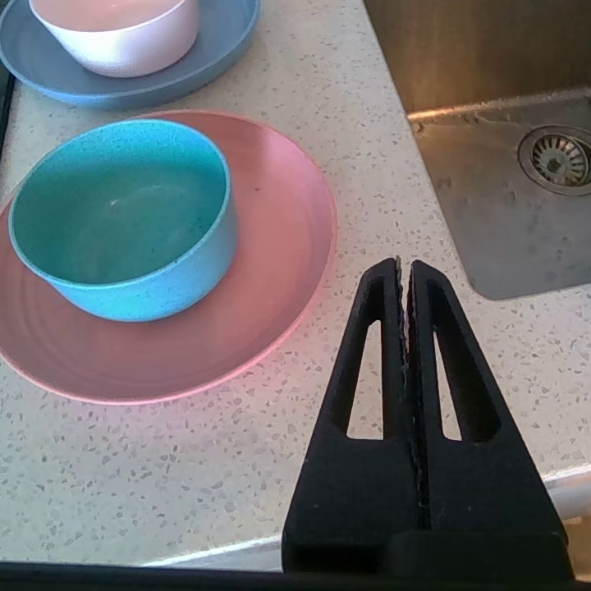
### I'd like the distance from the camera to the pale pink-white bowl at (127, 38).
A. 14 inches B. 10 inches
A

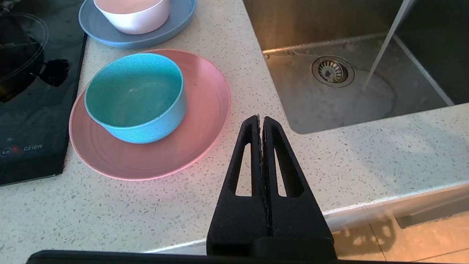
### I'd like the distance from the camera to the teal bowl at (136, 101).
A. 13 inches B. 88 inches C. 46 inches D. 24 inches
A

